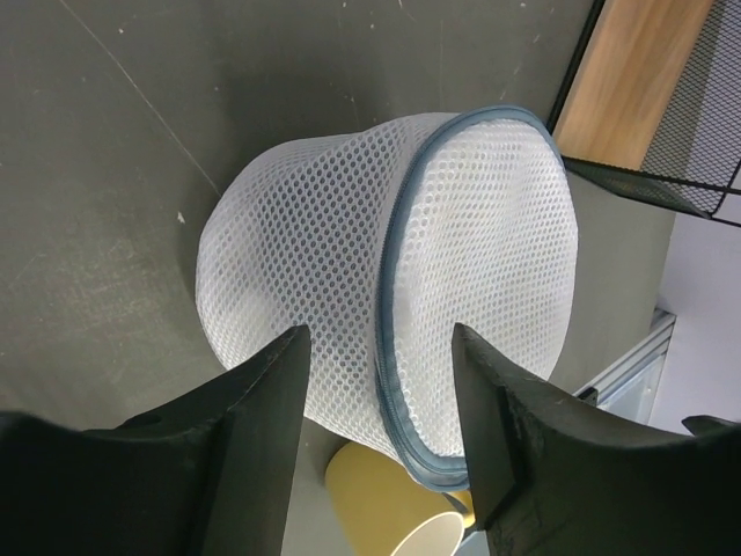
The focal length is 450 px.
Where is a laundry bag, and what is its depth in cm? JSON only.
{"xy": [382, 236], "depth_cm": 15.8}
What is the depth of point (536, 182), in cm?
21.1
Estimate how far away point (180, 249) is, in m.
0.250
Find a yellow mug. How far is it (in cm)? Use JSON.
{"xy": [389, 516], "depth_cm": 32.4}
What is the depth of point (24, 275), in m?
0.214
